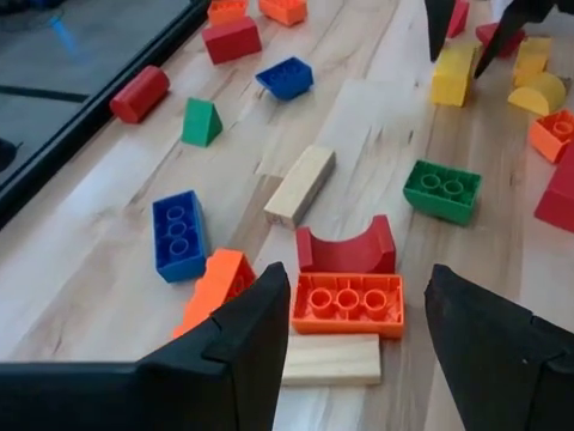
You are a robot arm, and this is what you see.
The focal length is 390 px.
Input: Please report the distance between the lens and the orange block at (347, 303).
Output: Estimated at 229 mm.
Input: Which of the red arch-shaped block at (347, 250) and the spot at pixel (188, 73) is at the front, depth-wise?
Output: The red arch-shaped block at (347, 250).
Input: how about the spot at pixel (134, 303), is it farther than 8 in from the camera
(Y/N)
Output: Y
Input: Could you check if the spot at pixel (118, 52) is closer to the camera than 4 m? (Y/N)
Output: Y
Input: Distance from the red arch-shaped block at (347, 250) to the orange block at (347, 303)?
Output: Best guess: 43 mm.
